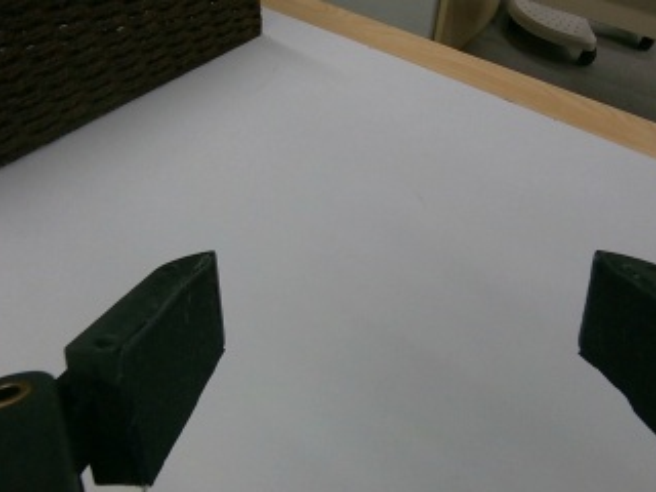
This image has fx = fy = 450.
Calculate the distance from point (499, 326) to point (607, 277). (in centimetres) Roughly is fine. Write numbers in words. eighteen centimetres
Calculate the distance from point (304, 439) to point (458, 109). (in centimetres) Roughly is fine. Write numbers in words. thirty-one centimetres
Calculate the distance from point (236, 427) to point (521, 70). (in centimetres) Roughly is fine. Write numbers in words. one hundred seventy-four centimetres
Depth to point (607, 277), please. (in centimetres) Roughly is fine. Write numbers in words. nine centimetres
Give the depth of point (499, 326) relative to the camera. (in centimetres) Roughly is fine. Write numbers in words. twenty-five centimetres
Of point (458, 109) and point (304, 439), which sits deeper in the scene? point (458, 109)
Which of point (521, 70) and point (236, 427) is at the front, depth-wise? point (236, 427)
Where along the depth axis is point (230, 167), counting from the camera? (in centimetres) Roughly is fine. Write numbers in words. thirty-four centimetres
